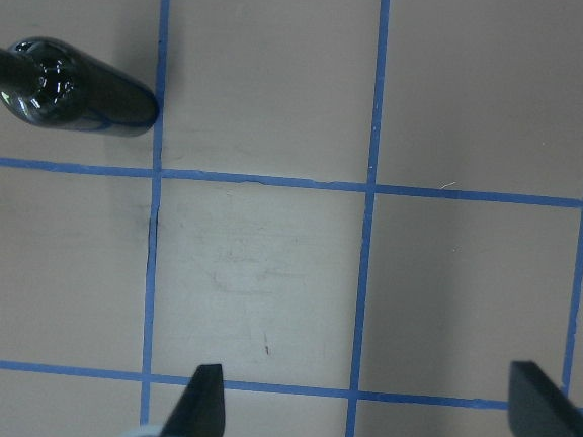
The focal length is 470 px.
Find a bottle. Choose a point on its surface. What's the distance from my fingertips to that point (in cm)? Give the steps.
Where the fingertips would meet: pixel (362, 374), depth ≈ 16.0 cm
Bottle: pixel (55, 87), depth ≈ 35.1 cm
Ahead = object depth - fingertip depth = 35.1 - 16.0 = 19.1 cm
Right of the fingertips ≈ -21.7 cm
Down from the fingertips ≈ -14.6 cm
Total distance = sqrt(ahead^2 + right^2 + down^2) = sqrt(19.1^2 + (-21.7)^2 + (-14.6)^2) = 32.4 cm
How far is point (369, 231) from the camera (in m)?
0.526
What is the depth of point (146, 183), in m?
0.527
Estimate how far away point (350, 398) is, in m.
0.539
